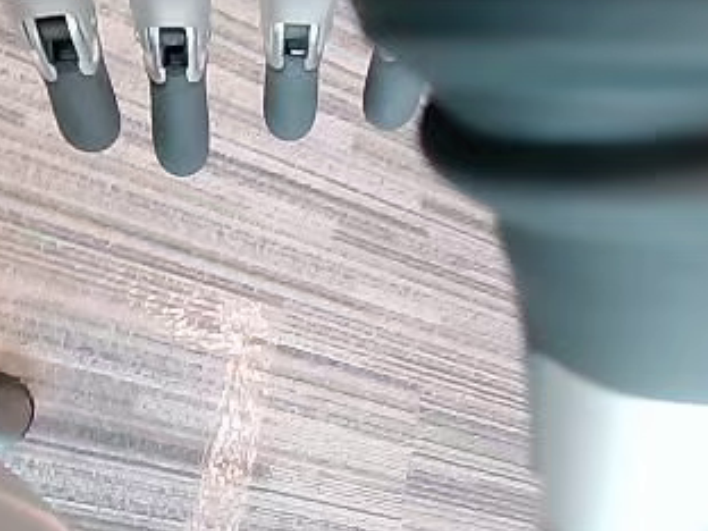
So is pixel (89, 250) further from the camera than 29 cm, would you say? Yes
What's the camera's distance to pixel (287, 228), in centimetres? Approximately 64.5 cm
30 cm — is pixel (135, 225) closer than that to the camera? No
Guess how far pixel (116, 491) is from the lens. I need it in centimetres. Approximately 55.0 cm
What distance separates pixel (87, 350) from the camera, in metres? Approximately 0.545 m
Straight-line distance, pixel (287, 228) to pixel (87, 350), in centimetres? Approximately 21.5 cm
